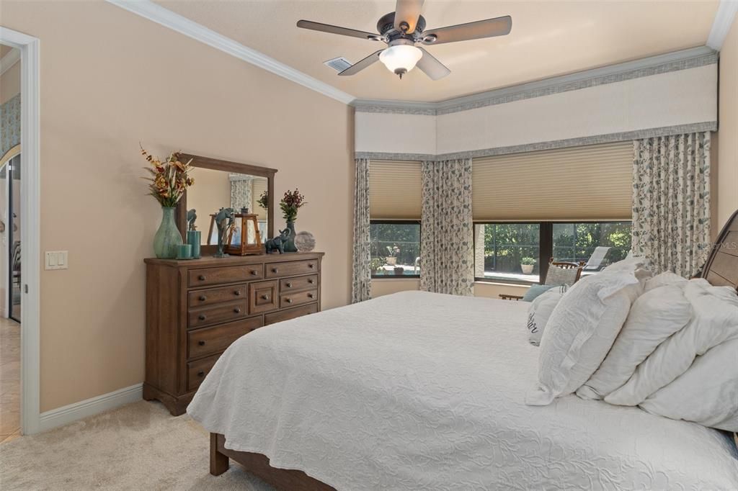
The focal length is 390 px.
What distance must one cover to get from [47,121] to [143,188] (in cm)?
70

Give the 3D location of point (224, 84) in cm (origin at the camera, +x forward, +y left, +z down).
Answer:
(354, 132, -147)

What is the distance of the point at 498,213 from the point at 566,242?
2.68 ft

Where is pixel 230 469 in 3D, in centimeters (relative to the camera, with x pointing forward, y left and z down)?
(209, 74, 121)

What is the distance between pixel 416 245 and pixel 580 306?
12.9 ft

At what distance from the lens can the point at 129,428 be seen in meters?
2.55

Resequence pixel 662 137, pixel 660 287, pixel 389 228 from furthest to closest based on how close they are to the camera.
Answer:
1. pixel 389 228
2. pixel 662 137
3. pixel 660 287

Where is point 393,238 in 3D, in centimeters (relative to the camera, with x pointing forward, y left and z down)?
(524, -34, -9)

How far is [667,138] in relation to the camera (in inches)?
144

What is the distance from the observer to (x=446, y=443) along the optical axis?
127 cm

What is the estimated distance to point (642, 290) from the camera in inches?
64.5

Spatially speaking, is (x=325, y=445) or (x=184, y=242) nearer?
(x=325, y=445)

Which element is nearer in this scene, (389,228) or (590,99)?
(590,99)

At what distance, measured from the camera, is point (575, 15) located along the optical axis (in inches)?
116

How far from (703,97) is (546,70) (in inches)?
53.3

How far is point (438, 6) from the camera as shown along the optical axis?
2842 mm

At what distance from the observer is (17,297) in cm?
518

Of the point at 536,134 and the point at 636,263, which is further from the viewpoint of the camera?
the point at 536,134

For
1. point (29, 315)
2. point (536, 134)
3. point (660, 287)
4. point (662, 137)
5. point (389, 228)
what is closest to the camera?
point (660, 287)

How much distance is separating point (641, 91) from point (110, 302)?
16.3 feet

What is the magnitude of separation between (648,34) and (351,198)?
3307mm

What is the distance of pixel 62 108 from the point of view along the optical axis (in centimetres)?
257

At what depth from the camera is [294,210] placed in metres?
3.99
